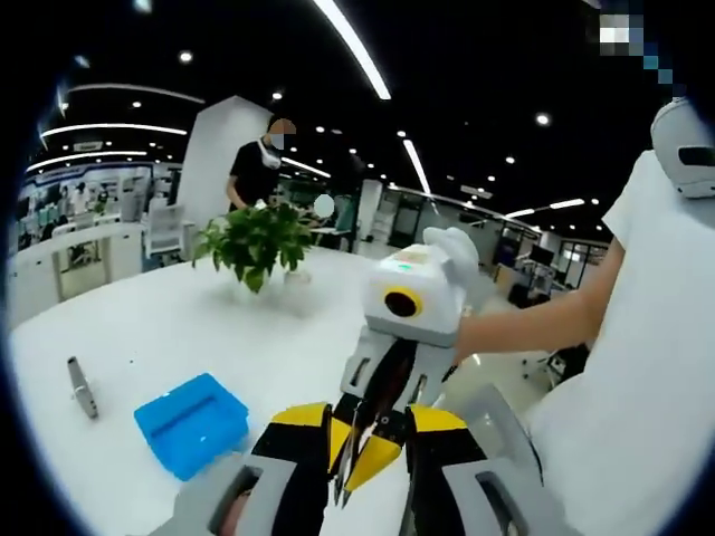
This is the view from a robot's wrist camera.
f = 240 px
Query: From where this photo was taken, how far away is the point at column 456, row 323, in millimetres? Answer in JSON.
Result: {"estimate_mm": 151}
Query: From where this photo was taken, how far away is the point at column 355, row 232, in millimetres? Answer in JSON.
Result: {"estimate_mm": 1967}
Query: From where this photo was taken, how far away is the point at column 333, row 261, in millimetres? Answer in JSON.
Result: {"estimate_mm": 1426}
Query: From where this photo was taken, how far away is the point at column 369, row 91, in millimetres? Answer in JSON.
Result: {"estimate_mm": 2391}
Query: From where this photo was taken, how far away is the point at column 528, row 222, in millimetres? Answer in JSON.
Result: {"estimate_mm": 5047}
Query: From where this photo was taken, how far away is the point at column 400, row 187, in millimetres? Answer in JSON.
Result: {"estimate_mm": 5604}
